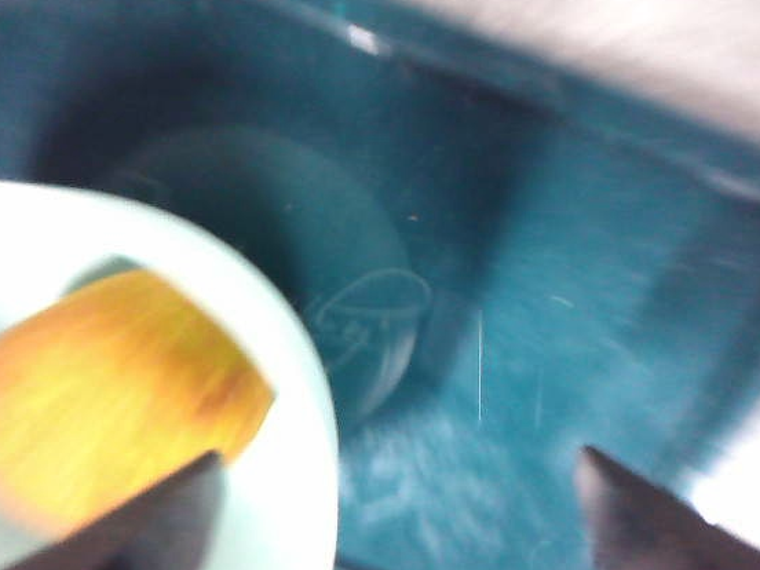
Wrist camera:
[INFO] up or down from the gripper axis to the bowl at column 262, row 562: down
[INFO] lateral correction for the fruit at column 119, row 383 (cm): 5.8 to the left
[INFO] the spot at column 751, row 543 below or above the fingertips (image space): below
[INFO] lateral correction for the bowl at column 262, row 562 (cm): 3.5 to the left
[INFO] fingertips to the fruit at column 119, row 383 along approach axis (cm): 0.9
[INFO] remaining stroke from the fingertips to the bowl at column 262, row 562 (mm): 16
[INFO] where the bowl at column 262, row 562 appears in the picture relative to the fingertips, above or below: below
